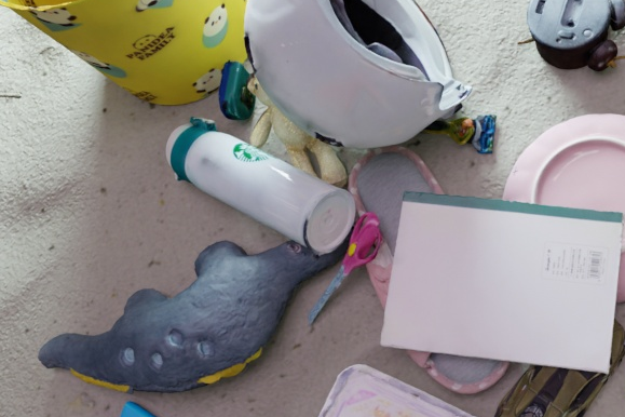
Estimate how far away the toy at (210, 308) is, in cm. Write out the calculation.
Edge pixels: (100, 385), (341, 244)
True span across the view ≈ 27.7 cm
Span in the image = √((341 − 100)² + (385 − 244)²) = 279 px
Focal length ≈ 990 px
Distance from the camera = focal length × true span ÷ span in the image = 990 × 27.7 ÷ 279 = 98.3 cm
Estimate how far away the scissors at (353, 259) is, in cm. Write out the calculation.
Edge pixels: (368, 212), (311, 324)
True span across the view ≈ 12.3 cm
Span in the image = √((368 − 311)² + (324 − 212)²) = 126 px
Distance from the camera = focal length × true span ÷ span in the image = 990 × 12.3 ÷ 126 = 96.6 cm
